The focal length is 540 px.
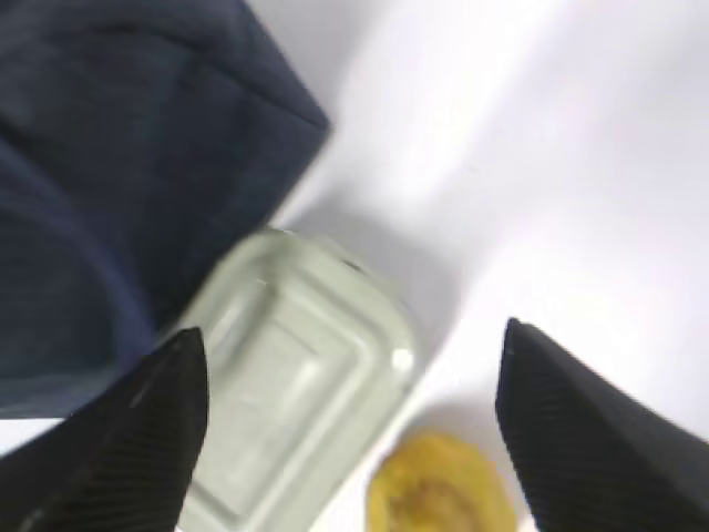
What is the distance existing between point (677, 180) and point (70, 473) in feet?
0.847

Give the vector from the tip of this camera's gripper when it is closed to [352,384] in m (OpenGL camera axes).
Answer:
(-0.001, -0.031, -0.102)

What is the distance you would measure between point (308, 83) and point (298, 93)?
0.068 ft

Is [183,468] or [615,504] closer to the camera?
[615,504]

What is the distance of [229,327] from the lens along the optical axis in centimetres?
23.8

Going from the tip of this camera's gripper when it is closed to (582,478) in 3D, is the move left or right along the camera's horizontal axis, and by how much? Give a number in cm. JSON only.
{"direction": "right", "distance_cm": 3.5}

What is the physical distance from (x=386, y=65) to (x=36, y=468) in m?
0.254

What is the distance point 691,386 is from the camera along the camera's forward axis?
0.791 ft

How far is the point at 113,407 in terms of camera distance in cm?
8.4

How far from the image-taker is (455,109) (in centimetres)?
27.3

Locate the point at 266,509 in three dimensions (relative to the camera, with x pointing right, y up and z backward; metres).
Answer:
(-0.039, -0.113, -0.234)

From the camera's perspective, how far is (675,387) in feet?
0.797

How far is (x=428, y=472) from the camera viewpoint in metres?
0.220

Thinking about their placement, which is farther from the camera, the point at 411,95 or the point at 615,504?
the point at 411,95

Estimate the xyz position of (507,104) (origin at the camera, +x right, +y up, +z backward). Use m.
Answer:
(0.074, 0.069, -0.266)

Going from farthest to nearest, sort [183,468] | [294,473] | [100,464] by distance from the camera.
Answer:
[294,473] > [183,468] > [100,464]

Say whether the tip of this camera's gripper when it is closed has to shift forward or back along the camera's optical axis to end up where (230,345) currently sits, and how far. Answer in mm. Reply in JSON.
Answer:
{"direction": "forward", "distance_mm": 117}

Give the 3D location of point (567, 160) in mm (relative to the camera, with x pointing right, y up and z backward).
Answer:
(99, 40, -258)

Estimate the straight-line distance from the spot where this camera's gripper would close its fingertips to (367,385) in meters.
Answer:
0.107

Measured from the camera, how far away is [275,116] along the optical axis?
27.1cm

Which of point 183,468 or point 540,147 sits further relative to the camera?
point 540,147

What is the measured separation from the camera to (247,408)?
235 mm

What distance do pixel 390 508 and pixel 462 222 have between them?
0.438 feet

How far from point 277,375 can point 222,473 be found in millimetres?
51

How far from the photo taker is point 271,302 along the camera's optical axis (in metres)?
0.234

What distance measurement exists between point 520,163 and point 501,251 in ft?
0.142

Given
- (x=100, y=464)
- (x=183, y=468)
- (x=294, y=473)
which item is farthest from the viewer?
(x=294, y=473)
